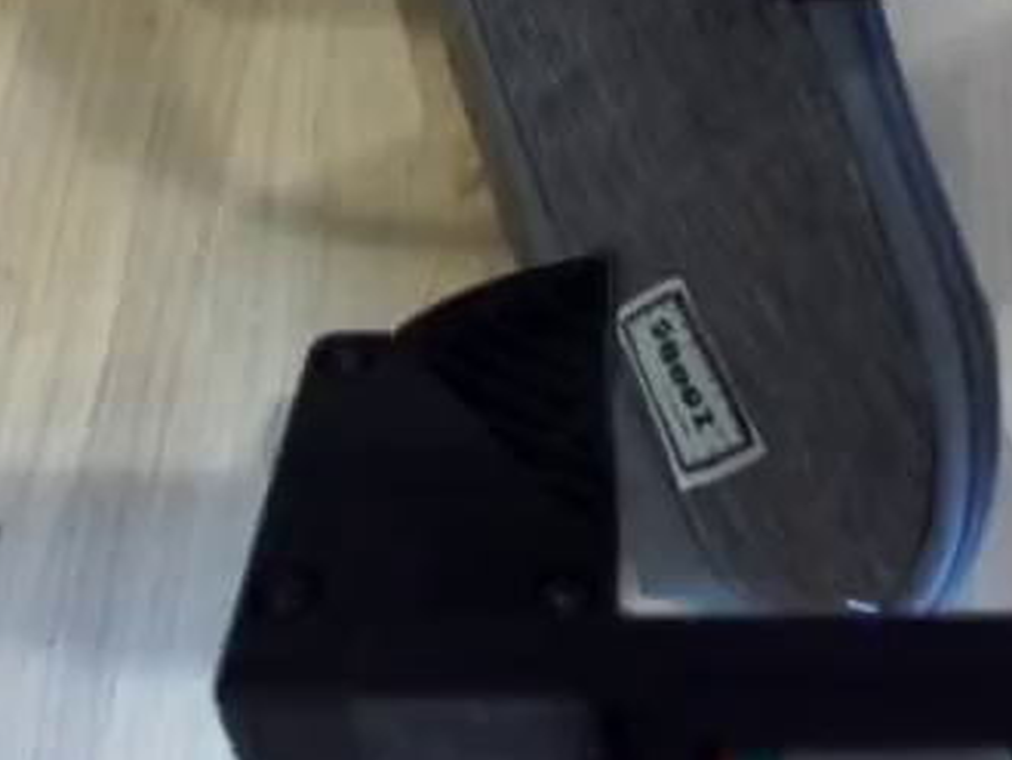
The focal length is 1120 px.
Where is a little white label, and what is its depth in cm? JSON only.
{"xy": [709, 432], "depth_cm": 20.8}
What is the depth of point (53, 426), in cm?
22.2
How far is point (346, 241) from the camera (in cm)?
24.8
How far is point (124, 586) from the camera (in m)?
0.217
